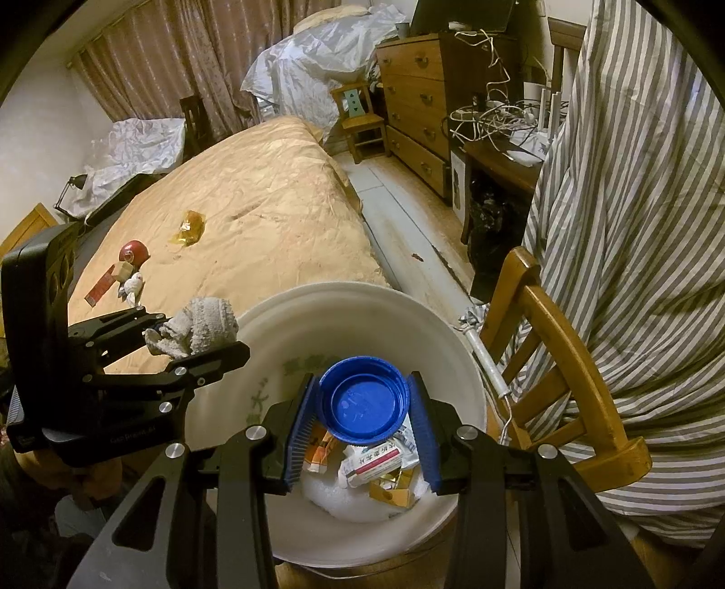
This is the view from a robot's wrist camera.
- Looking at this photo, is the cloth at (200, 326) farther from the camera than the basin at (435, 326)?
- nope
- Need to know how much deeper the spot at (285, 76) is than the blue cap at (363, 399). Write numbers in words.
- one hundred twenty-six centimetres
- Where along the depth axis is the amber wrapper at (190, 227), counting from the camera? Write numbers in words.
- forty-seven centimetres
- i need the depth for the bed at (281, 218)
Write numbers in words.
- forty-two centimetres
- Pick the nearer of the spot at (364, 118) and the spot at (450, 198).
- the spot at (450, 198)
